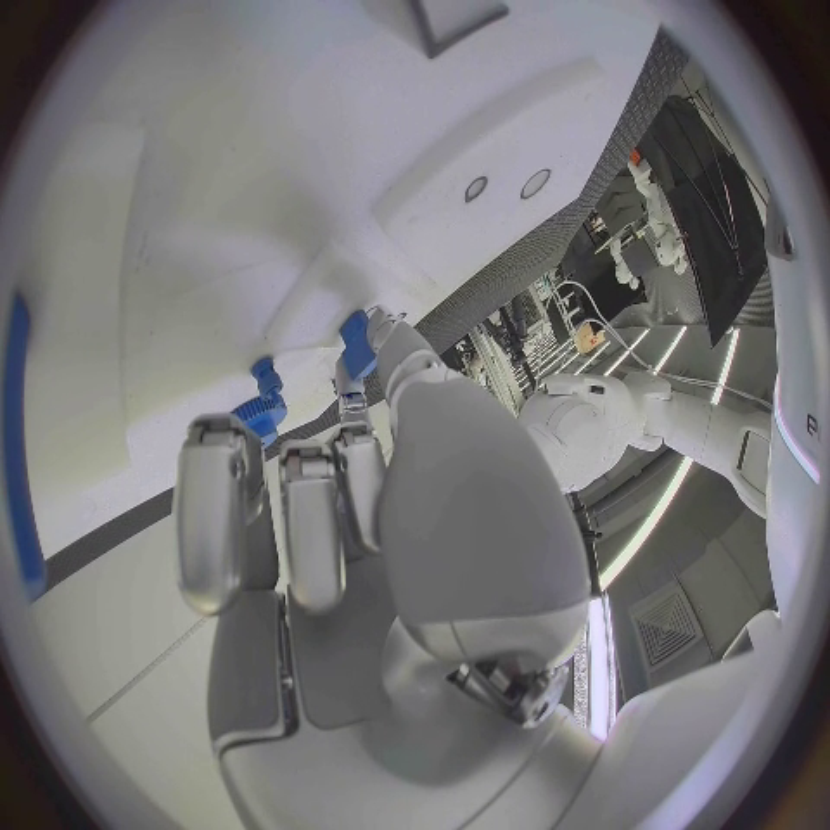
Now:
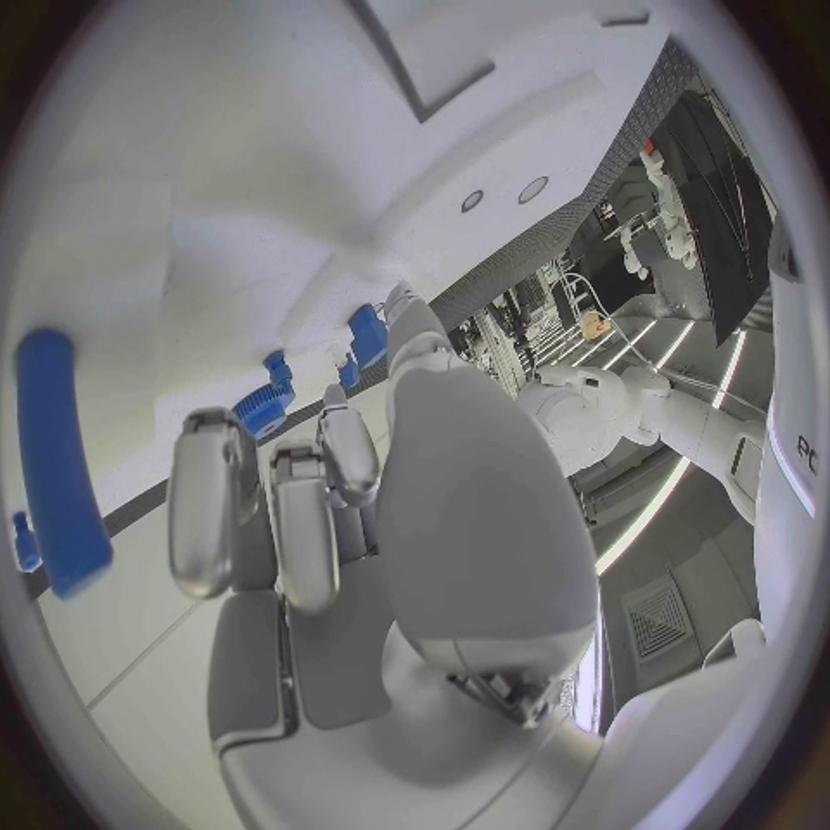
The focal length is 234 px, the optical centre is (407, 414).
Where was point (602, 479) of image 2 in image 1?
[603, 492]
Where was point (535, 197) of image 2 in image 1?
[537, 193]
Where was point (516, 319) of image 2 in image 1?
[512, 334]
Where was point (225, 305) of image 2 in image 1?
[203, 292]
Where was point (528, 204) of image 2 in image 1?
[530, 201]
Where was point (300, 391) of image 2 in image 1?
[292, 406]
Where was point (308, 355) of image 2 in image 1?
[300, 365]
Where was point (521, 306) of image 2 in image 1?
[517, 322]
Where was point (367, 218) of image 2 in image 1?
[364, 199]
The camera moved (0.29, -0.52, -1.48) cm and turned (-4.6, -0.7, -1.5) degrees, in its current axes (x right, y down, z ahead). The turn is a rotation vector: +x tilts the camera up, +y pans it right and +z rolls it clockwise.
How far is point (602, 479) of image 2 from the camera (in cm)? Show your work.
Match in image 1: (603, 492)
Lens distortion: too large to triangulate
Depth by eye ≈ 285.2 cm
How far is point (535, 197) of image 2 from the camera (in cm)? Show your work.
Match in image 1: (537, 193)
Lens distortion: too large to triangulate
Depth by eye ≈ 11.8 cm
